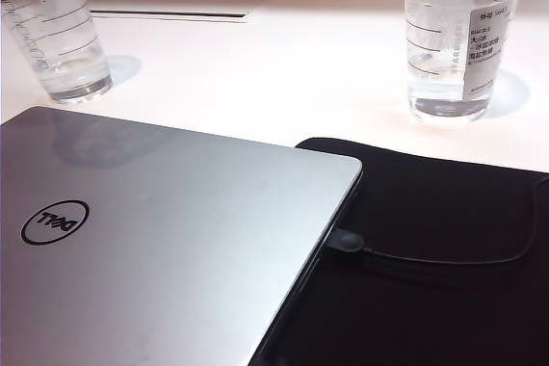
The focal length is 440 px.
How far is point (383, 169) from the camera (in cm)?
30.6
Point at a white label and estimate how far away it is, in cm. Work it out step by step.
Location: (482, 50)
Edges: (473, 99), (492, 5)
Size in the image = √((492 - 473)² + (99 - 5)²) = 96 px
Actual size ≈ 7.1 cm
Distance from the camera = focal length · actual size / size in the image = 440 · 7.1 / 96 = 32.5 cm
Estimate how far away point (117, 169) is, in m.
0.307
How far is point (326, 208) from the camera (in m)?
0.256
